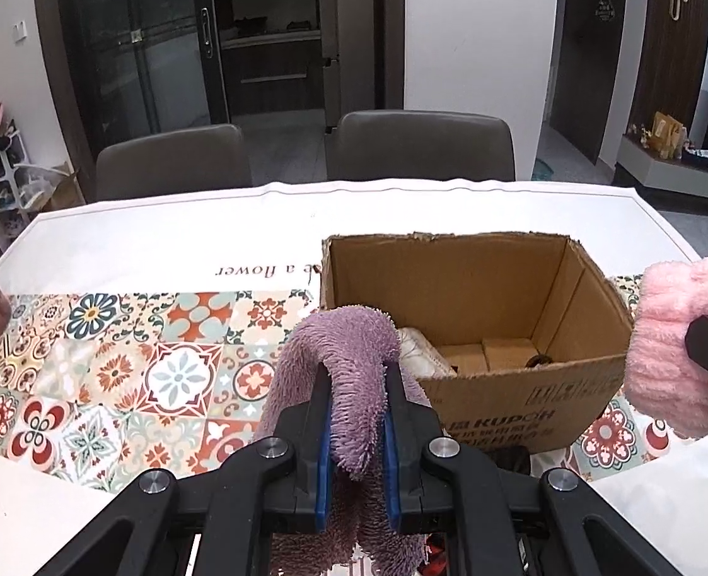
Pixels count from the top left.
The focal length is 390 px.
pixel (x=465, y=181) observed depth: 721 mm
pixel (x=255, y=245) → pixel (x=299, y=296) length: 141 mm
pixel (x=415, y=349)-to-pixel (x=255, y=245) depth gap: 259 mm
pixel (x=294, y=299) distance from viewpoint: 498 mm
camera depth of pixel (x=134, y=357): 427 mm
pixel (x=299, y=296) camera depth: 503 mm
